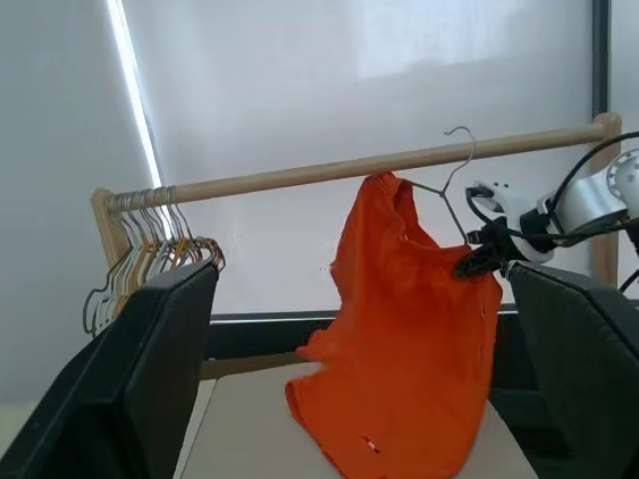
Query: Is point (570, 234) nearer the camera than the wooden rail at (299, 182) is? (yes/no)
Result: Yes
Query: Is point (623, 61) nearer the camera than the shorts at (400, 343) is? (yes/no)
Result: No
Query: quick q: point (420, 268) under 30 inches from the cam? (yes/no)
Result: Yes
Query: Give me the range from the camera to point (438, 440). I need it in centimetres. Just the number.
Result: 50
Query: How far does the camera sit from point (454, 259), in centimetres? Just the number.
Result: 54
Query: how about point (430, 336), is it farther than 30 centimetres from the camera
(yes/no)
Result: Yes
